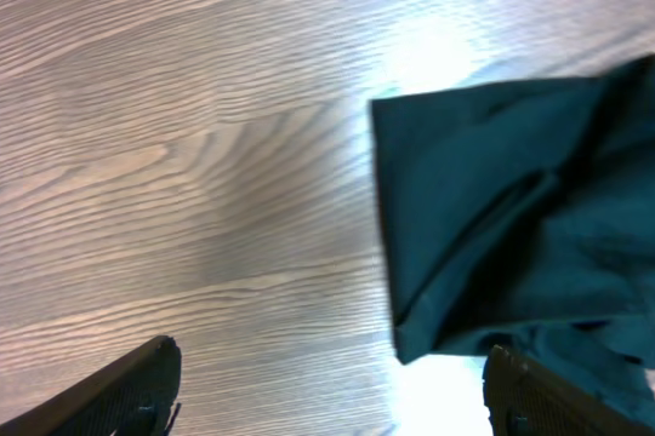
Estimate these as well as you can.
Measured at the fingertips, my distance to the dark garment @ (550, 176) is 10.6 inches.
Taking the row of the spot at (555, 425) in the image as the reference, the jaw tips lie above it.
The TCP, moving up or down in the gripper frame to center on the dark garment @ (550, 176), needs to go 1.2 inches down.
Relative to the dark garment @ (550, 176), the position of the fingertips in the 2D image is lower.
